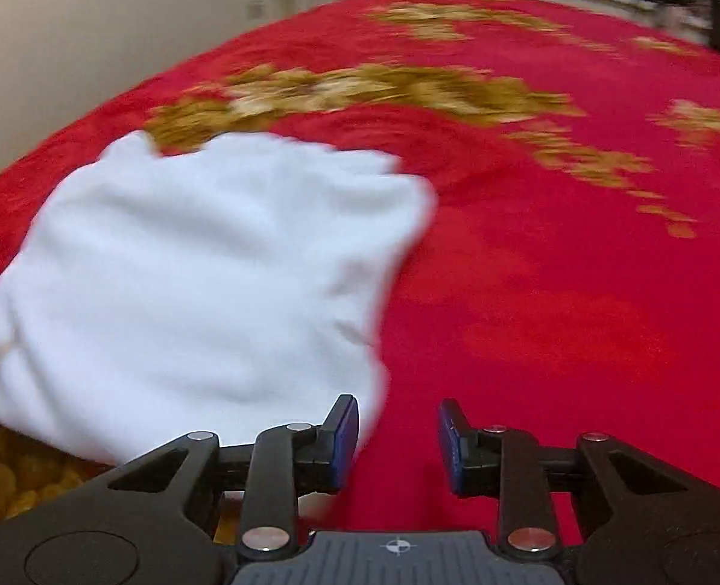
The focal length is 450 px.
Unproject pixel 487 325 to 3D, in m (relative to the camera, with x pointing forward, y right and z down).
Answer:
(0.240, 0.069, 0.018)

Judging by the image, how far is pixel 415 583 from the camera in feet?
0.16

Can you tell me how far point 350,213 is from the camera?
263mm

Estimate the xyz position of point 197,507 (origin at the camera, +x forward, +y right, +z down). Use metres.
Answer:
(0.069, -0.029, 0.037)

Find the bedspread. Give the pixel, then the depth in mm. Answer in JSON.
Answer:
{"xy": [584, 260], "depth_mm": 274}

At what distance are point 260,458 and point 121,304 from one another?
0.16 meters

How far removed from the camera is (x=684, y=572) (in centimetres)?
3.9

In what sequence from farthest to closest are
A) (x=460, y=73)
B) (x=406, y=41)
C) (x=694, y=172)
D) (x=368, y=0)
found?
(x=368, y=0)
(x=406, y=41)
(x=460, y=73)
(x=694, y=172)

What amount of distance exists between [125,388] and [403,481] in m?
0.13

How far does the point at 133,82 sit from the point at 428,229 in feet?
5.17

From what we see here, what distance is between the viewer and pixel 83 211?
0.24 meters

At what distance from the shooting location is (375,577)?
1.94 inches

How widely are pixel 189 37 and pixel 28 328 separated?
1769mm

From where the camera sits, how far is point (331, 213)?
26.2 cm

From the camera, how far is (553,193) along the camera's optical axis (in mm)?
332

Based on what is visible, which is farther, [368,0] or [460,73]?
[368,0]

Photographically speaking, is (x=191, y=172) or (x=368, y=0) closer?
(x=191, y=172)

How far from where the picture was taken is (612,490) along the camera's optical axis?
0.06m
